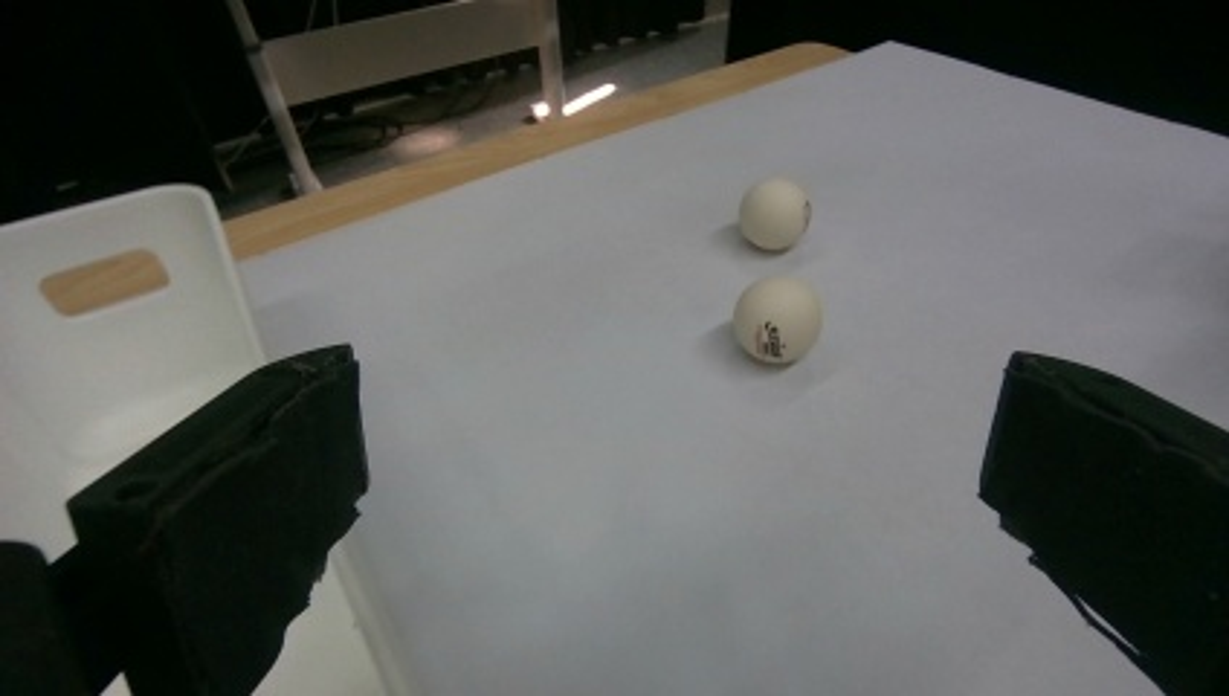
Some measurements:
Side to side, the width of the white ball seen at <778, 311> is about 39 mm.
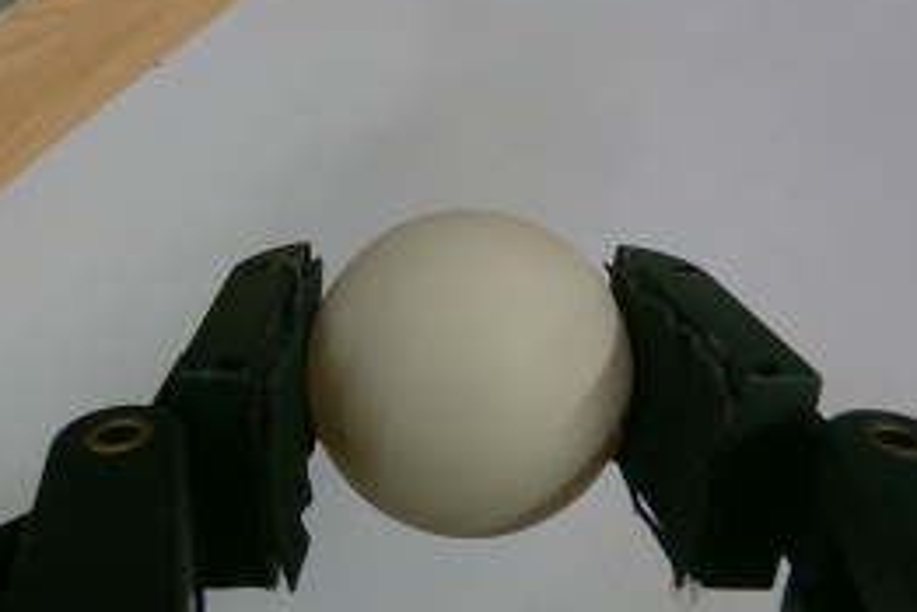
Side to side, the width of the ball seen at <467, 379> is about 39 mm.
